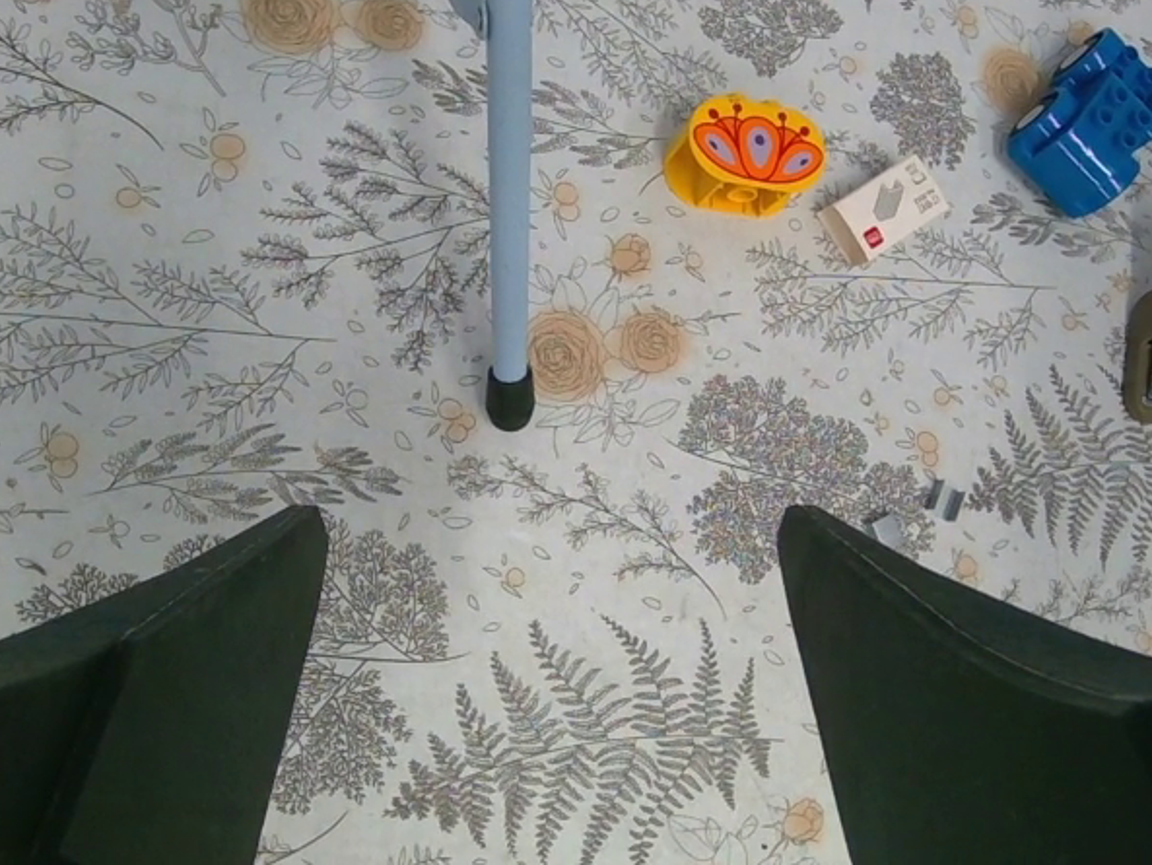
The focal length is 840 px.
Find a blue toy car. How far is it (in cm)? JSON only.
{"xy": [1096, 121], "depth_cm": 39.2}
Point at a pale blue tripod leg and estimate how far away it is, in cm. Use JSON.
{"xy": [509, 166], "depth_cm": 25.9}
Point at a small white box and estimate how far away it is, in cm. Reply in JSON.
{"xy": [886, 210], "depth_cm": 38.3}
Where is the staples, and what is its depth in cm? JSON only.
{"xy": [943, 496], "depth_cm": 38.9}
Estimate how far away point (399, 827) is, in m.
0.313
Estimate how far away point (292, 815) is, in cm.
30.5
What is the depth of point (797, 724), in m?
0.356
